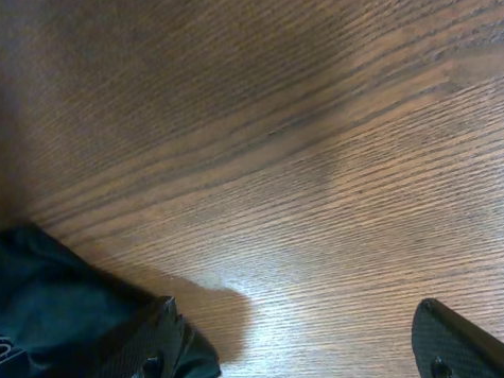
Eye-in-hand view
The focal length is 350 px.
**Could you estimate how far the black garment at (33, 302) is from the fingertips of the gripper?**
23 centimeters

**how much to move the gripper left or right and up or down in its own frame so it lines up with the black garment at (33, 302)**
left 18 centimeters and down 10 centimeters

